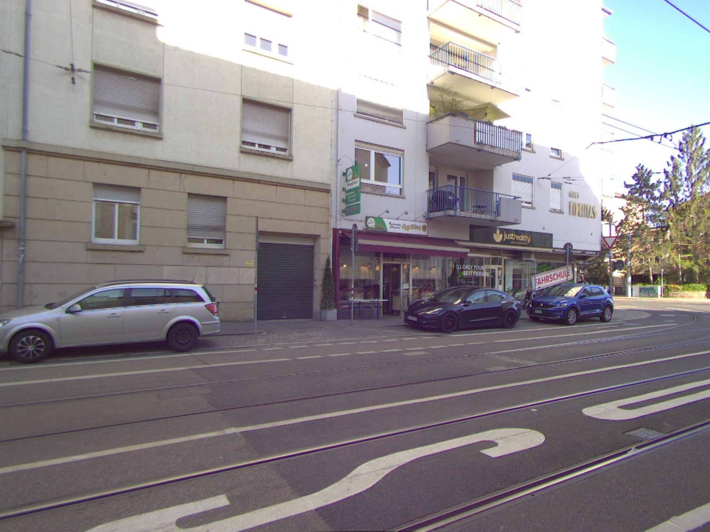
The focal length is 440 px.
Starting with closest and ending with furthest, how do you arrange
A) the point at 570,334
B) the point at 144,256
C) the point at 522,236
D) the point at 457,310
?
the point at 570,334 → the point at 144,256 → the point at 457,310 → the point at 522,236

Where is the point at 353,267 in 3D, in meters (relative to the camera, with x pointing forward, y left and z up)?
(17.61, 0.05, -0.07)

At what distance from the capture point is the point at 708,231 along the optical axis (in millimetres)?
49976

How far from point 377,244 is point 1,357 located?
36.1ft

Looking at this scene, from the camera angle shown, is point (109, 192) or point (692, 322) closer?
point (109, 192)

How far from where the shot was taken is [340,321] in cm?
1432

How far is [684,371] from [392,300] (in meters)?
12.6

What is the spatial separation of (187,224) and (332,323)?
17.9 feet

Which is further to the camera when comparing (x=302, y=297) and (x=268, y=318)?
(x=302, y=297)

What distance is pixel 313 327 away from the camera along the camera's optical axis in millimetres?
13095

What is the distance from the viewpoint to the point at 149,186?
13.1m

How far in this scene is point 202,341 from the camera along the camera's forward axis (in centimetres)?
1053

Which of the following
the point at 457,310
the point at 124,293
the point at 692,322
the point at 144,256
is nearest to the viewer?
the point at 124,293

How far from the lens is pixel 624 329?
13.0 m

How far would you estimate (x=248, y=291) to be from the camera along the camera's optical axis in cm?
1455

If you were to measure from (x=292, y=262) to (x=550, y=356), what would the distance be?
964cm

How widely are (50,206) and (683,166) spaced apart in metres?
65.8

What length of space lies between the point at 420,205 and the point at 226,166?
26.4 feet

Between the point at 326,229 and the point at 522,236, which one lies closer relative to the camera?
the point at 326,229

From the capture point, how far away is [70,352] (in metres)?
9.08

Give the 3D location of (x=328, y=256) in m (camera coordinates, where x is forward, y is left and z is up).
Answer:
(15.97, 0.98, 0.33)

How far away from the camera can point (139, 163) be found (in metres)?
12.9

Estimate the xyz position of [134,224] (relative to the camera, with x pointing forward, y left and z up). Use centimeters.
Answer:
(1307, 647, 116)
